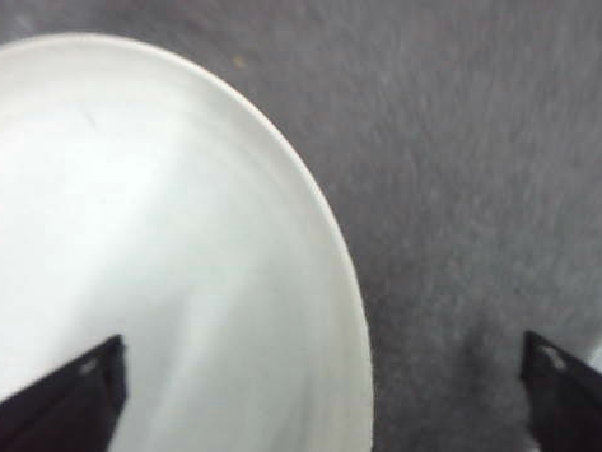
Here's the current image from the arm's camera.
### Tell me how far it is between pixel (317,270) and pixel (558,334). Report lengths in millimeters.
64 millimeters

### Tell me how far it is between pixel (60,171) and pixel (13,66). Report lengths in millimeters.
36 millimeters

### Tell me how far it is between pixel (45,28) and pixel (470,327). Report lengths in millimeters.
184 millimeters

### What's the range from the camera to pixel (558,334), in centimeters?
14.6 centimeters

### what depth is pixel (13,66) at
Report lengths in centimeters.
19.4 centimeters

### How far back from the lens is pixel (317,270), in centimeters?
15.6 centimeters

